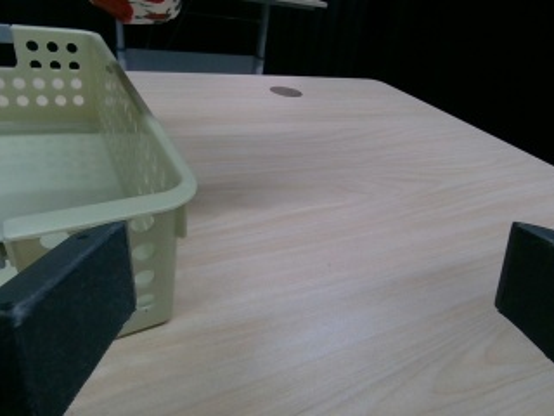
depth to point (359, 264) - 26 centimetres
point (11, 92) minus point (123, 94) depth - 10 centimetres
depth reading for point (168, 141) - 18 centimetres
point (354, 174) depth estimate - 37 centimetres
point (12, 250) z distance from camera - 11 centimetres
point (187, 267) observed depth - 23 centimetres
